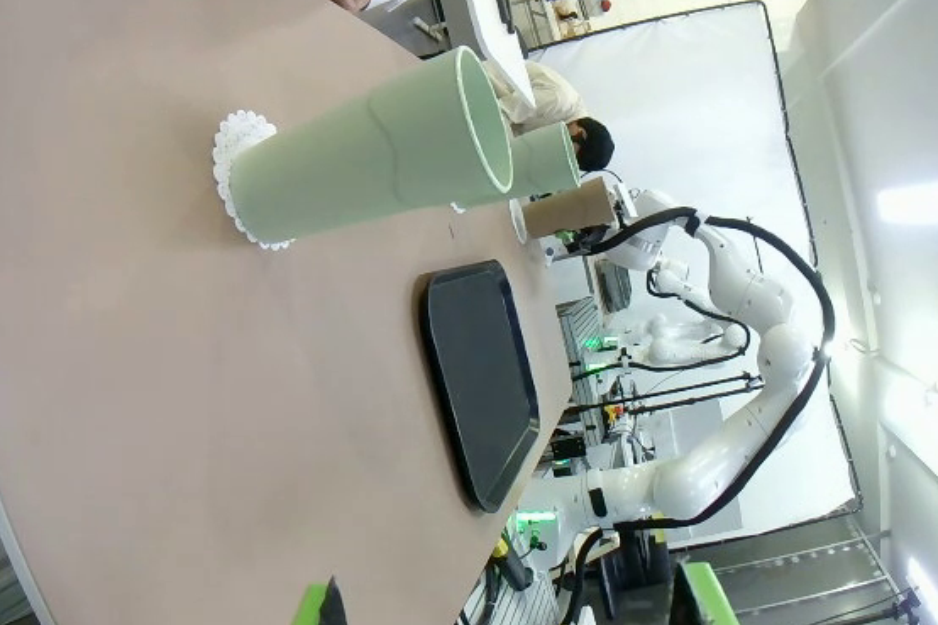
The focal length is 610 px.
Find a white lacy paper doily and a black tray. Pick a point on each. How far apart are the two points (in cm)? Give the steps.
White lacy paper doily: at (244, 127), depth ≈ 35.3 cm
Black tray: at (469, 326), depth ≈ 75.1 cm
Offset across the image ≈ 15.7 cm
Depth offset = 75.1 - 35.3 = 39.8 cm
Straight-line distance = sqrt(offset across the image^2 + depth offset^2) = sqrt(15.7^2 + 39.8^2) = 42.8 cm
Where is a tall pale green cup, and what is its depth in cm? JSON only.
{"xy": [420, 143], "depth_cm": 28.8}
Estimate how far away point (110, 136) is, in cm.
23.7
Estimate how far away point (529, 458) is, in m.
0.902
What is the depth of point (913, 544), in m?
3.578
